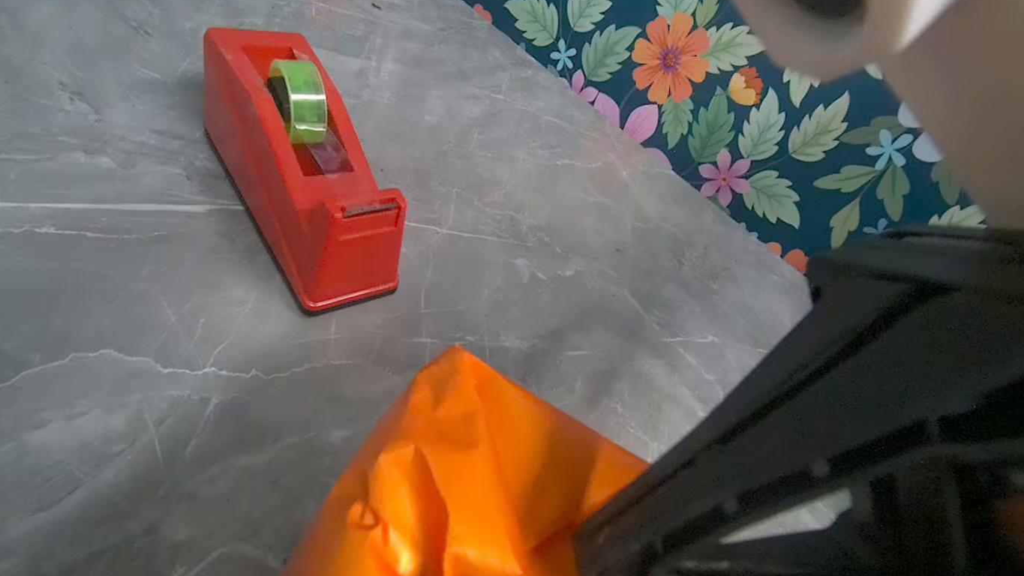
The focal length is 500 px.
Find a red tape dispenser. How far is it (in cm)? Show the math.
Pixel: (279, 125)
Edge pixels: (240, 193), (353, 130)
Apparent span = √((353 − 240)² + (193 − 130)²) = 129 px
Physical span ≈ 7.5 cm
Depth = focal length × physical span ÷ apparent span = 500 × 7.5 ÷ 129 = 29.1 cm
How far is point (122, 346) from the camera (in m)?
0.234
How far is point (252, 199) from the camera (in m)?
0.293
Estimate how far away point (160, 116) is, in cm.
32.2
